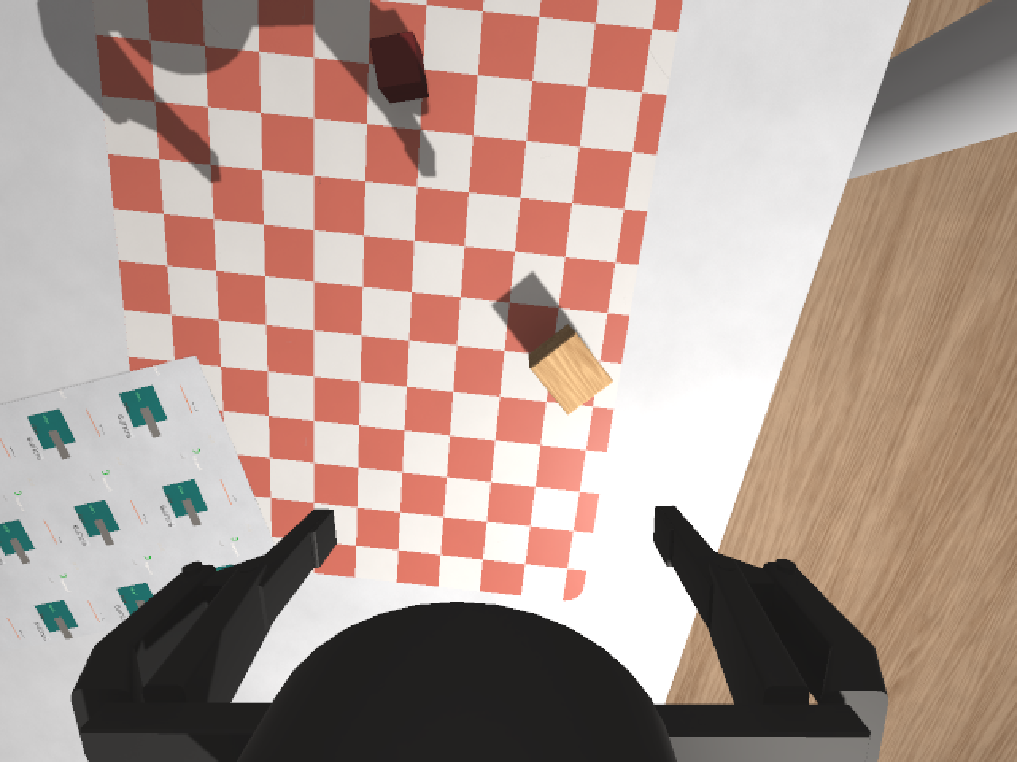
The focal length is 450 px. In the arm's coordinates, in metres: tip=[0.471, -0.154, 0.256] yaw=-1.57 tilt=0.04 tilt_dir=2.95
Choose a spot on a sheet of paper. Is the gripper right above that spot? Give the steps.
Sheet of paper: at (115, 500)
Spot straight below the gripper: (508, 390)
Error right in the image: about -0.320 m
Error up in the image: about -0.088 m
Image right, in the arm's axes = (cos(yaw), sin(yaw)) = (cos(-1.57), sin(-1.57)) = (0.001, -1.000)
Image up, in the arm's axes = (-sin(yaw), cos(yaw)) = (1.000, 0.001)
Move = error right * image right + error up * image up = -0.320 * (0.001, -1.000) + (-0.088) * (1.000, 0.001) = (-0.088, 0.320) m
Target = tip + move = (0.471, -0.154) + (-0.088, 0.320) = (0.383, 0.166) m
Distance to move = sqrt((-0.088)^2 + 0.320^2) = 0.332 m
Lined up (within 0.02 m)? 0.332 >= 0.02, so no
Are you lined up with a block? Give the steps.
Block: at (568, 369)
Spot straight below the gripper: (508, 390)
Error right in the image: about 0.039 m
Error up in the image: about 0.026 m
Image right, in the arm's axes = (cos(yaw), sin(yaw)) = (cos(-1.57), sin(-1.57)) = (0.001, -1.000)
Image up, in the arm's axes = (-sin(yaw), cos(yaw)) = (1.000, 0.001)
Move = error right * image right + error up * image up = 0.039 * (0.001, -1.000) + 0.026 * (1.000, 0.001) = (0.026, -0.039) m
Target = tip + move = (0.471, -0.154) + (0.026, -0.039) = (0.497, -0.193) m
Distance to move = sqrt(0.026^2 + (-0.039)^2) = 0.047 m
Lined up (within 0.02 m)? 0.047 >= 0.02, so no
